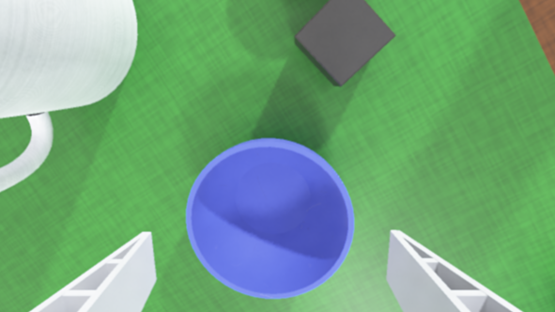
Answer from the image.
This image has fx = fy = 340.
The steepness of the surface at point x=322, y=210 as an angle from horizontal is 49 degrees.
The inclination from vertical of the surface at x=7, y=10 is 0 degrees.
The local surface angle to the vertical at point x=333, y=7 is 89 degrees.
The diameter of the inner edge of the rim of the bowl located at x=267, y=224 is 78 mm.
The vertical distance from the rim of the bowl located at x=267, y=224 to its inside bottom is 37 mm.
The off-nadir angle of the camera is 13 degrees.
